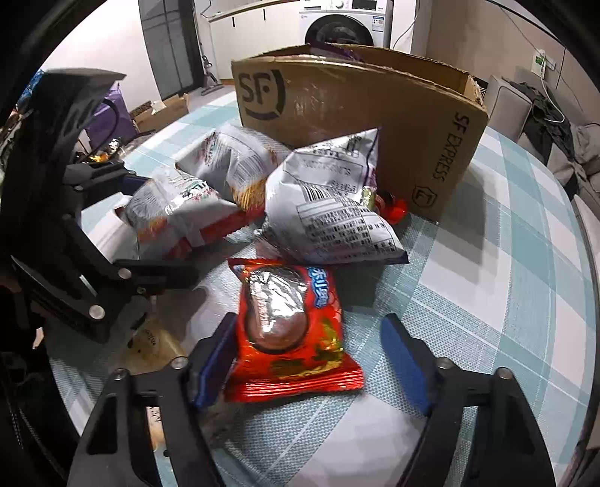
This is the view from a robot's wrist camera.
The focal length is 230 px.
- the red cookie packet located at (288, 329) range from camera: 3.7 inches.
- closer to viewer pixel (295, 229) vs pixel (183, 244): Pixel (295, 229).
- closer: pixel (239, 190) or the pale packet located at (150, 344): The pale packet located at (150, 344).
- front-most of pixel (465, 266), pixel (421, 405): Pixel (421, 405).
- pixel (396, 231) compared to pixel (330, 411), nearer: Pixel (330, 411).
